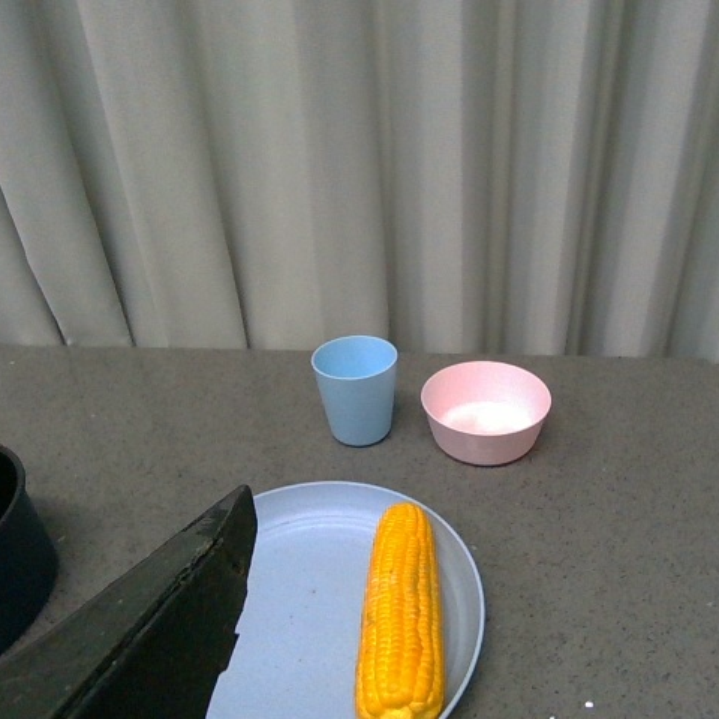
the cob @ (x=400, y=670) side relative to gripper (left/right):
left
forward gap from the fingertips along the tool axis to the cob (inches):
4.4
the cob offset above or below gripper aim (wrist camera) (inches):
8.7 down
